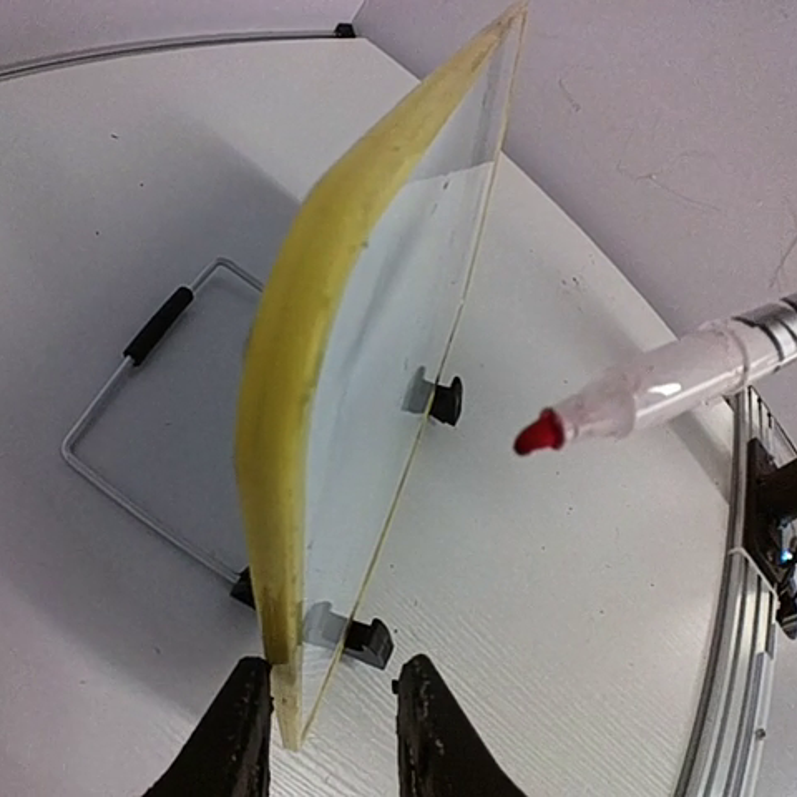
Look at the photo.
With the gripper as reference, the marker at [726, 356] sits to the right.
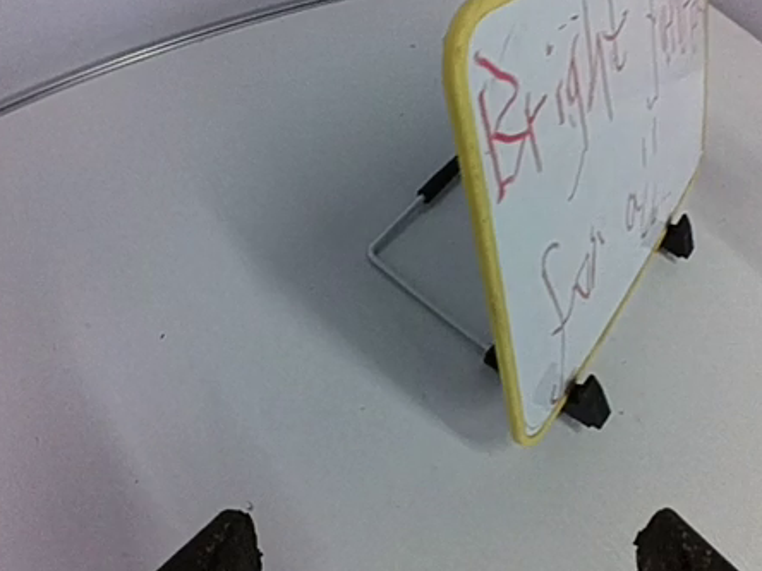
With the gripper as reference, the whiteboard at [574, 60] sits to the right.
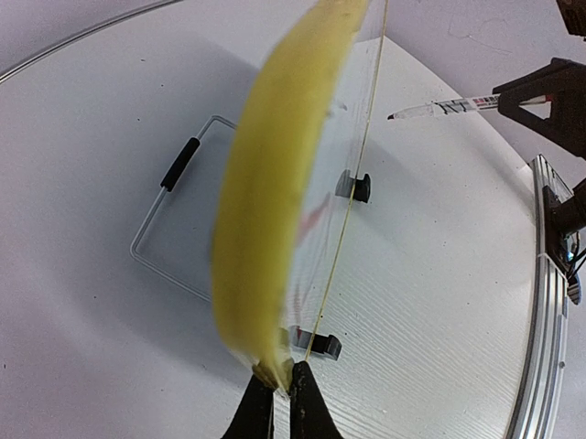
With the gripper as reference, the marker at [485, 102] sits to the right.
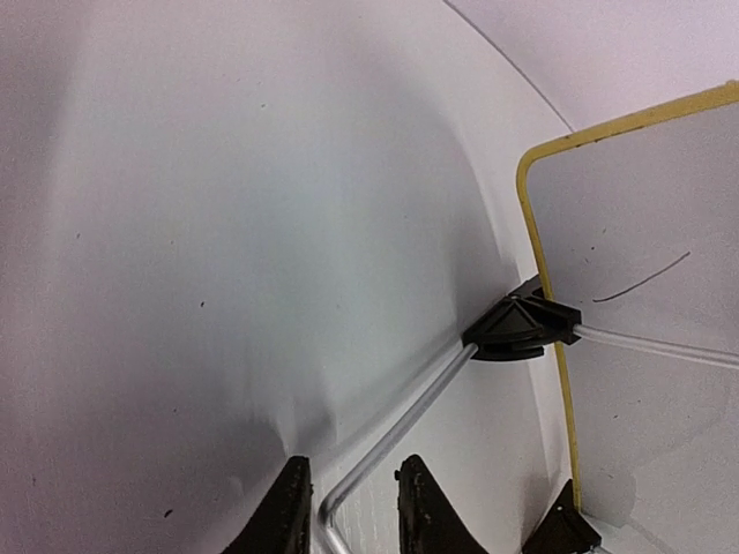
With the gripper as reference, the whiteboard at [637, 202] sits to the right.
